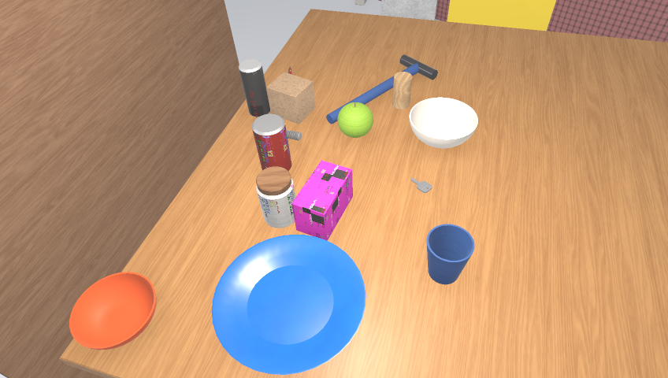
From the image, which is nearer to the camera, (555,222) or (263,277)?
(263,277)

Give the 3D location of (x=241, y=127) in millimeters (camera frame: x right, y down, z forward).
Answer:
(-222, -147, 1061)

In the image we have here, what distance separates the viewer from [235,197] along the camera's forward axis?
909 millimetres

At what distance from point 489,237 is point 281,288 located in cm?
38.8

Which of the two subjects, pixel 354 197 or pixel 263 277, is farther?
pixel 354 197

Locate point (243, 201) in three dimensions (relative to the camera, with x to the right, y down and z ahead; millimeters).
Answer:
(-186, 25, 901)

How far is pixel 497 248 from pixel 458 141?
246mm

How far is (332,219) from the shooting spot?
81.0 cm

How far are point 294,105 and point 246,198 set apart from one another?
0.26 m

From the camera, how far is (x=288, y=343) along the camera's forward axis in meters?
0.69

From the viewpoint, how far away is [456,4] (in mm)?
2021

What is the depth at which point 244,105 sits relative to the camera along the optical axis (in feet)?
3.68

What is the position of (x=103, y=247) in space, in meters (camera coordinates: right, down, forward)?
(-0.631, 0.161, 1.208)

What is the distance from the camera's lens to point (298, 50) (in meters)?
1.29

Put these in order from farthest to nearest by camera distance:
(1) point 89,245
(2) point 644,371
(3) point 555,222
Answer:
(1) point 89,245 → (3) point 555,222 → (2) point 644,371

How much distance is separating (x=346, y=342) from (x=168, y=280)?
0.34 meters

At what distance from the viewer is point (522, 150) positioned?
0.96 meters

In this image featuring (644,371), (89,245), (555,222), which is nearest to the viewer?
(644,371)

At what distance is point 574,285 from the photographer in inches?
28.97

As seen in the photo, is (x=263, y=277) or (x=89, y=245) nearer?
(x=263, y=277)

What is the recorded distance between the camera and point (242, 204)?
89.5cm

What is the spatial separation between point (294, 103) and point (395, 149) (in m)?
0.25

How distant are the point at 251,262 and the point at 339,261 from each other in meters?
0.16
